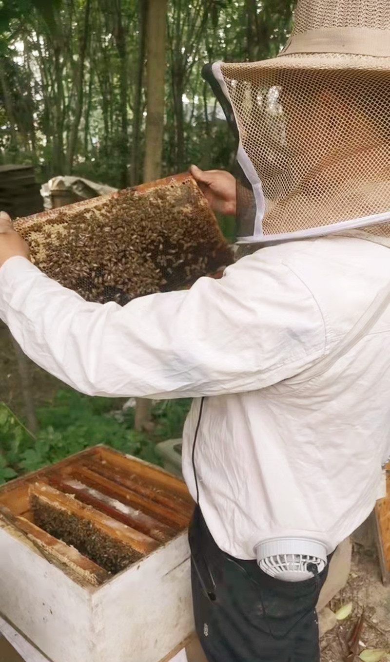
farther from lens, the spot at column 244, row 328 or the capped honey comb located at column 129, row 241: the capped honey comb located at column 129, row 241
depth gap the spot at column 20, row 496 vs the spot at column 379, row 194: 0.55 m
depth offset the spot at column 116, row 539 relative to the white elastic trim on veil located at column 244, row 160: 0.31 m
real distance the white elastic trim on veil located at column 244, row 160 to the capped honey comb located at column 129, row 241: 0.43 m
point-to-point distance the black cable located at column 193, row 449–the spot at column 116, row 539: 0.29 m
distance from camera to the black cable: 1.61 m
